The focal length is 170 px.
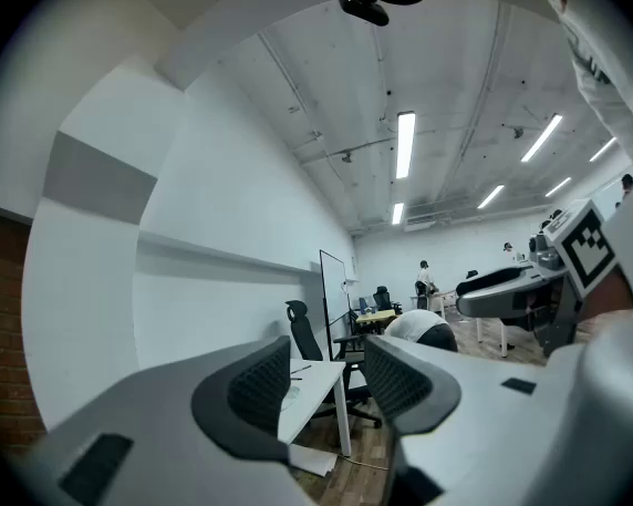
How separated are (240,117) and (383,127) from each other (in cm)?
173.1

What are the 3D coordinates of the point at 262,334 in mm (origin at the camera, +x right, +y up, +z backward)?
(-434, -650, -1230)

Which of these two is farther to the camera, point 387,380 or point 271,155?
point 271,155

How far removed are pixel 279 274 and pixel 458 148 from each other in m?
3.893

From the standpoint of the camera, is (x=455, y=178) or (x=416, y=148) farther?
(x=455, y=178)

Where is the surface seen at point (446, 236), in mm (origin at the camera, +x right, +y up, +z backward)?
(4221, 563, -4552)

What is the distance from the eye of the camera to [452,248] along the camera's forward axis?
14.568 ft

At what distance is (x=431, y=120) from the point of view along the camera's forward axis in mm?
1597

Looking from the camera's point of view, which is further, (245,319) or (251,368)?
(245,319)

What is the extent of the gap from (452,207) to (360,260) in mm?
3453

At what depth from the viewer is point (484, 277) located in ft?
0.536

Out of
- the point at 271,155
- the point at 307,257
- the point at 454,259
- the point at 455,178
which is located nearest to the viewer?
the point at 271,155

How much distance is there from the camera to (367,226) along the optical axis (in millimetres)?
5034

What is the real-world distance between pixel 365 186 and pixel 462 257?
402.3 cm

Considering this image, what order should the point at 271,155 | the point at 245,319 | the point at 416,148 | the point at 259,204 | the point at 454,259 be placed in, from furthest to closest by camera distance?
the point at 454,259 > the point at 416,148 > the point at 271,155 > the point at 259,204 > the point at 245,319

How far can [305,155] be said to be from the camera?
2199 mm

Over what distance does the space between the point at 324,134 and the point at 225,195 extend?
5.413 feet

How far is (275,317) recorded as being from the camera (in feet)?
4.678

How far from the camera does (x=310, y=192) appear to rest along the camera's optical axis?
2.590m

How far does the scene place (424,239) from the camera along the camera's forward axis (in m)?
4.790

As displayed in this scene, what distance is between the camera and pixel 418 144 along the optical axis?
92.66 inches

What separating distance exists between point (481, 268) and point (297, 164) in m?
6.065

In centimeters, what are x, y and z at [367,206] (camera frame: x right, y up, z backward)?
(133.9, 123.1, -418.2)
